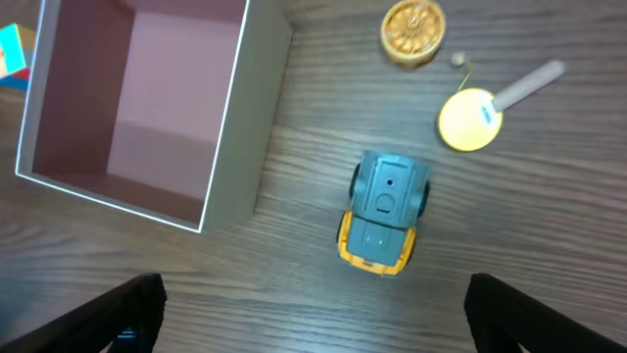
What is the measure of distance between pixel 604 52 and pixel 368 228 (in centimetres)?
23.5

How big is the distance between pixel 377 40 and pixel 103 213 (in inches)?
14.11

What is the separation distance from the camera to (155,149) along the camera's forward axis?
351mm

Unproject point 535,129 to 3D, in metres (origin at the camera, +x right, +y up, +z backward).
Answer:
(0.187, 0.038, -0.262)

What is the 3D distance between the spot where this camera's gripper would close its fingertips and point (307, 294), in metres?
0.232

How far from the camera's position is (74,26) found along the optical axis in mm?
292

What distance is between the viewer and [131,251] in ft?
1.188

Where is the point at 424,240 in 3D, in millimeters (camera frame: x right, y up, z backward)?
(102, -59, -284)

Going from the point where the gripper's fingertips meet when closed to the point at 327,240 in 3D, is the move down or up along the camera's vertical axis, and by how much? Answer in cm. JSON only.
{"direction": "down", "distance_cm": 2.8}

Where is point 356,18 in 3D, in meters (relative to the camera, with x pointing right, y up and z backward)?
(0.043, 0.147, -0.297)

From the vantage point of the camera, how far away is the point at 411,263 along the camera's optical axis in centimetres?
28.7

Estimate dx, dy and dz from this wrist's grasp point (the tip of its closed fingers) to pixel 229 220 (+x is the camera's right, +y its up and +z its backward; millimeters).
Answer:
(-69, -4, -179)

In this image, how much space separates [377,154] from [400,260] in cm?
8.1

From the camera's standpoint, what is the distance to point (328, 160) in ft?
1.000

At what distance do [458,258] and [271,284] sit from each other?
17.8cm

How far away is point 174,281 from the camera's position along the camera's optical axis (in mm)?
348

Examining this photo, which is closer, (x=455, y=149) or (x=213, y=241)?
(x=455, y=149)

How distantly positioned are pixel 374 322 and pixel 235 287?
144 mm

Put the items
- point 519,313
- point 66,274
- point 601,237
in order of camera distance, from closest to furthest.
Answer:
point 519,313 → point 601,237 → point 66,274

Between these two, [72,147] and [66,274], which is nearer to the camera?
[72,147]

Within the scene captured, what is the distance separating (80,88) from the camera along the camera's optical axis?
312mm

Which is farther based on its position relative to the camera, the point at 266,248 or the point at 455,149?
the point at 266,248

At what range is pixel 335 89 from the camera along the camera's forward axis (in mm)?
302

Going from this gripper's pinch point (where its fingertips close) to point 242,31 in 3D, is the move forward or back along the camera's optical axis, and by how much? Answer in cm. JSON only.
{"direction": "forward", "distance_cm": 12.7}

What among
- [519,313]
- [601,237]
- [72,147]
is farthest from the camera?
[72,147]

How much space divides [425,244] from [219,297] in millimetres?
216

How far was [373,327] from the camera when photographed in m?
0.296
